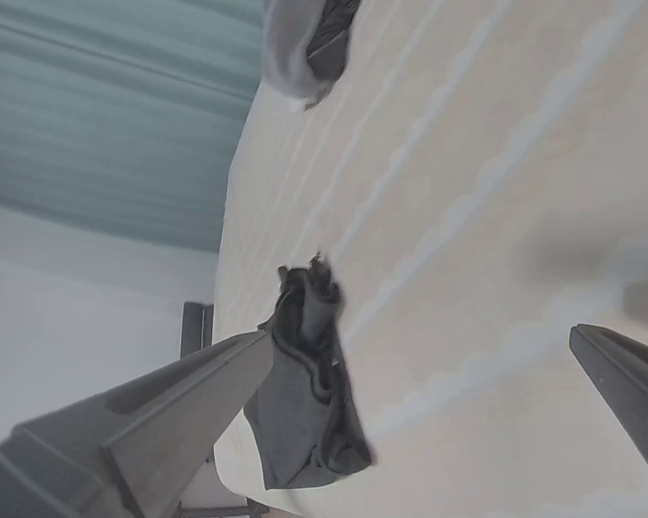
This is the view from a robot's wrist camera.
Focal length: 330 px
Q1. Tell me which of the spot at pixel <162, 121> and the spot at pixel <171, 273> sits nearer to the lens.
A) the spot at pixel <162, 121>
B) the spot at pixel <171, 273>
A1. A

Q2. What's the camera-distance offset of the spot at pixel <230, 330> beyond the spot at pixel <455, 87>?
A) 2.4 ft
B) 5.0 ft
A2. A

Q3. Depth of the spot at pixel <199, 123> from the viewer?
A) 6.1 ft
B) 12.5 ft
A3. A

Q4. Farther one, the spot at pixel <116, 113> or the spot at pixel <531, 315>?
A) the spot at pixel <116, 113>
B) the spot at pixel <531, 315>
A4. A

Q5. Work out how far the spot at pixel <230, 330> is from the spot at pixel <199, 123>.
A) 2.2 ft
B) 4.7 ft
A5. B

